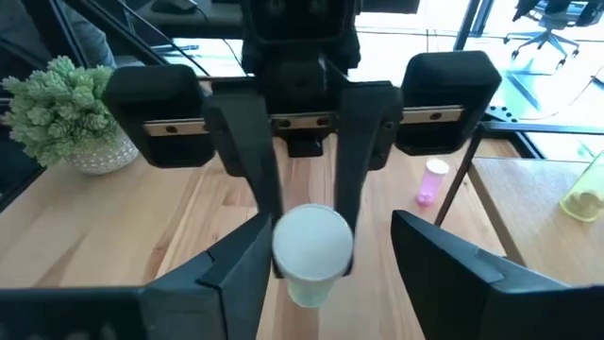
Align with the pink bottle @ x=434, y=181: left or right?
right
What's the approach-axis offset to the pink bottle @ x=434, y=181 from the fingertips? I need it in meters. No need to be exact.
roughly 0.25 m
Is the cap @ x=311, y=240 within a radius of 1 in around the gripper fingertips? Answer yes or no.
yes
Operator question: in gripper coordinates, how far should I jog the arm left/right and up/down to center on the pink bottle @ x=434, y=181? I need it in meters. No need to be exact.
right by 0.14 m, down by 0.09 m
